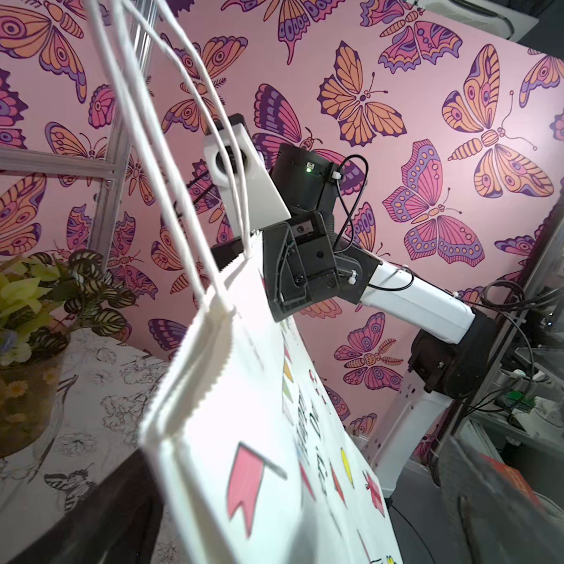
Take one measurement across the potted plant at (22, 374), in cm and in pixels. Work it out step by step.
True size ≈ 28.0 cm
Edge pixels: (3, 263), (34, 440)
Size in pixels = √((34 - 3)² + (440 - 263)²) = 180 px
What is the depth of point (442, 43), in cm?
64.8
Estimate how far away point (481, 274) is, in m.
0.728
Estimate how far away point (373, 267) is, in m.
0.360
